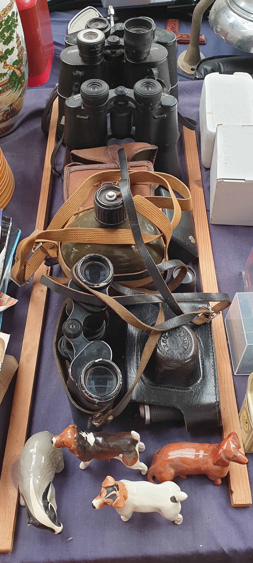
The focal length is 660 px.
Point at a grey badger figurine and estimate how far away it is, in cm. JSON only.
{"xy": [40, 481], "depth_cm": 64.9}
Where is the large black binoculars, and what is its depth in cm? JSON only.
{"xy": [88, 339], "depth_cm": 66.6}
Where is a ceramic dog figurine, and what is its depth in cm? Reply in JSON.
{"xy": [197, 460], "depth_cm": 66.9}
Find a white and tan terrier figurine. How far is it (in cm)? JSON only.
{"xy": [141, 498], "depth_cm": 63.5}
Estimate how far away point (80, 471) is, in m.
0.711
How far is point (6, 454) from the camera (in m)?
0.711
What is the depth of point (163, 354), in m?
0.687
